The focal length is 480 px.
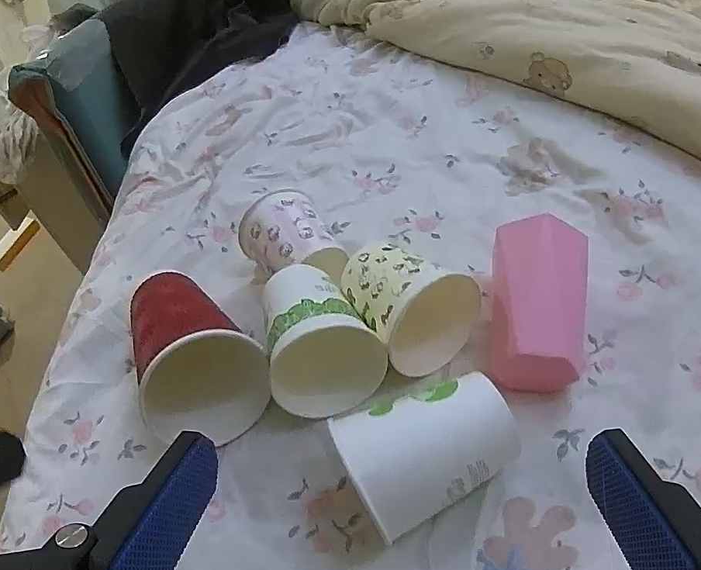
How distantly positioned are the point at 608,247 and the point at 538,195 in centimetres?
8.5

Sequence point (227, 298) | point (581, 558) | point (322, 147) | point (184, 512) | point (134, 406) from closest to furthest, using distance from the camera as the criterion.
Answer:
1. point (184, 512)
2. point (581, 558)
3. point (134, 406)
4. point (227, 298)
5. point (322, 147)

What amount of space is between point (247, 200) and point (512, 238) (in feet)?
0.915

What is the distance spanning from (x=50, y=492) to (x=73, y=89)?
18.44 inches

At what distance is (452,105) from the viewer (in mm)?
508

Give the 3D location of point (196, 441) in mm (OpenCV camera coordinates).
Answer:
(-38, 38, 109)

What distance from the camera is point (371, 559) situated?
8.85 inches

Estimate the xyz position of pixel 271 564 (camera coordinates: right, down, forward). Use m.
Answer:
(-0.048, 0.156, 0.234)

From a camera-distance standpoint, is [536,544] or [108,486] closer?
[536,544]

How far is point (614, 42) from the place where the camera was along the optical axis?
0.392 metres

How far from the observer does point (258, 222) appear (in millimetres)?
350

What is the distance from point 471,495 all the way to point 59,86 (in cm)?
61.0

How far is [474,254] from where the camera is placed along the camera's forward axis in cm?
35.6

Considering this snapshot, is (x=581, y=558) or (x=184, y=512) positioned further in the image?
(x=581, y=558)

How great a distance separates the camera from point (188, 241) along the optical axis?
0.428 metres

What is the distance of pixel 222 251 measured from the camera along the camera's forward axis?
431 mm

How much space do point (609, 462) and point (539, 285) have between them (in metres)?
0.178

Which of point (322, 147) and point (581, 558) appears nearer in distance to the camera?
point (581, 558)

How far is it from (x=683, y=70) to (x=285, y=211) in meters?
0.397

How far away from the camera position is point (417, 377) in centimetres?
29.6

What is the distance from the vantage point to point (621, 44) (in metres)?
0.386

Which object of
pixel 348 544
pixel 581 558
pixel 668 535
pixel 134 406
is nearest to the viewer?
pixel 668 535

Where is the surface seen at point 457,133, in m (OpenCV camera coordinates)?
(0.109, -0.158, 0.470)
